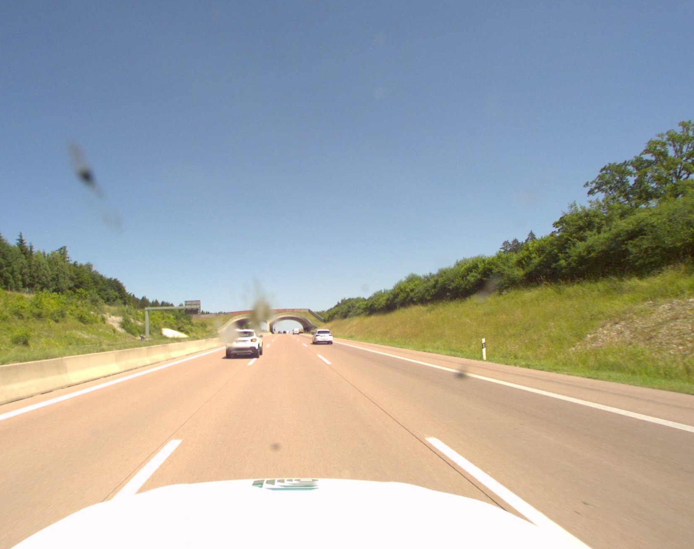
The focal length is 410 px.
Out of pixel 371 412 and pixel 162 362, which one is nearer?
pixel 371 412

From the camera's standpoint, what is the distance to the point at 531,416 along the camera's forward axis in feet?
23.3

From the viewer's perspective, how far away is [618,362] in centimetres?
1524

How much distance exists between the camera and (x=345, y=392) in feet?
30.7

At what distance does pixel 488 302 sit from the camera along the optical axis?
1528 inches

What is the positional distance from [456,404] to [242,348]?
41.0ft

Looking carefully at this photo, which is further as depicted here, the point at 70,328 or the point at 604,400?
the point at 70,328

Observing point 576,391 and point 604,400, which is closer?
point 604,400

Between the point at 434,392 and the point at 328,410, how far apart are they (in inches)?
126

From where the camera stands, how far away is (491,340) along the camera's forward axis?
2478 cm

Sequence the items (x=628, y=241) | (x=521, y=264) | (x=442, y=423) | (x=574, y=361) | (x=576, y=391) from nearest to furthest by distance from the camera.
(x=442, y=423), (x=576, y=391), (x=574, y=361), (x=628, y=241), (x=521, y=264)

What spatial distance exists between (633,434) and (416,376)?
6877 mm

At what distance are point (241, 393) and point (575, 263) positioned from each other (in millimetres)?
26871

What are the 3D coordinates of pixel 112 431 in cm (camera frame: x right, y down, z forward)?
(-358, 233, 544)

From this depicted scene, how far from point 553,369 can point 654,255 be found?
43.4ft

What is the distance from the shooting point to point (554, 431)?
6132 mm

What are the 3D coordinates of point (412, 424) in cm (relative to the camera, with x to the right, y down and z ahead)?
(98, 233, 638)

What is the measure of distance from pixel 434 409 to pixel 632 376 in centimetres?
787

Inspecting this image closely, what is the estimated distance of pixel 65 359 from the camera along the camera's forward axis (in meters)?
10.3

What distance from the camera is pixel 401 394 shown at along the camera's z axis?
30.5 ft

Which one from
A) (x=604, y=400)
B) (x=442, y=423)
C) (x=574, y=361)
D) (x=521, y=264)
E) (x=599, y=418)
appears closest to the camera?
(x=442, y=423)

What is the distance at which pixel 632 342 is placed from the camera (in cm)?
1753

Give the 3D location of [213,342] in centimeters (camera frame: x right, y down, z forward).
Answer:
(-1197, 592, 3412)
